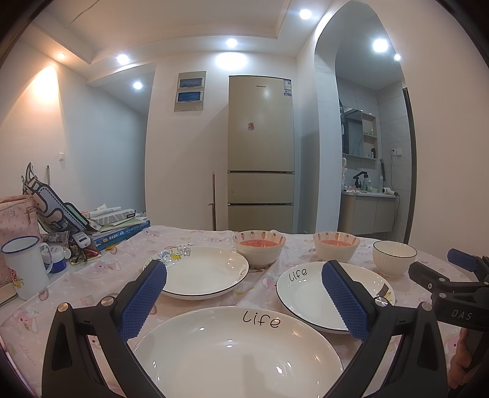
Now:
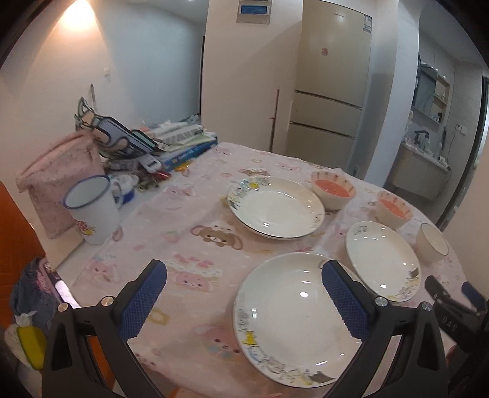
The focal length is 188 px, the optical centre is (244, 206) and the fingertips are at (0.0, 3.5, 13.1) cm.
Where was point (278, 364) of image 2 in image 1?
out of view
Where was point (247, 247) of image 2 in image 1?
[162, 312]
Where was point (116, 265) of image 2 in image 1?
[37, 318]
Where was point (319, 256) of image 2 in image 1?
[236, 307]
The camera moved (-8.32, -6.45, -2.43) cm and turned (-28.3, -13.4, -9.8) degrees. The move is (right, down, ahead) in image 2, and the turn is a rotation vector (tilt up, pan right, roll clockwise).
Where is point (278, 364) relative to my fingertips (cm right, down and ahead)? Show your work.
Match in image 1: out of view, so can't triangulate
Depth by eye ≈ 16.2 cm
Right of the camera ≈ 4.1 cm
Down from the camera ≈ 18.6 cm
Offset = (right, down, depth) - fingertips = (4.1, 18.6, 16.2) - (0.0, 3.5, 13.1) = (4.1, 15.1, 3.1) cm
If I closed now, would that point be between the fingertips? no
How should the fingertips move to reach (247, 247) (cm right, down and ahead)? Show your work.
Match in image 1: (162, 312)
Lens distortion: too large to triangulate
Depth by eye ≈ 32.3 cm
Right of the camera ≈ 0.5 cm
Down from the camera ≈ 7.2 cm
Offset = (right, down, depth) - fingertips = (0.5, 7.2, 32.3) - (0.0, 3.5, 13.1) = (0.5, 3.7, 19.2) cm
If I closed now, would that point be between the fingertips? no
